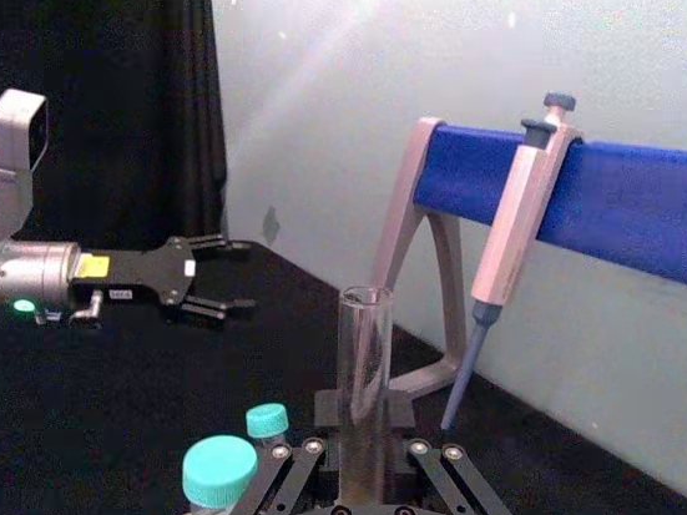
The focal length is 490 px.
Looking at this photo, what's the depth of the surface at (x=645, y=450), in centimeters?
about 41.0 centimeters

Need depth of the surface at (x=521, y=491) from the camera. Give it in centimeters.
about 38.4 centimeters

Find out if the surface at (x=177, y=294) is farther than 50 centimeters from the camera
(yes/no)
no

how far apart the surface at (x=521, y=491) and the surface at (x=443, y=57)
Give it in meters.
about 0.420 meters

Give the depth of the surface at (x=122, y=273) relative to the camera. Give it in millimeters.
about 412 millimeters

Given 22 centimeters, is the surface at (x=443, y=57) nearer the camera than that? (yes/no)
no

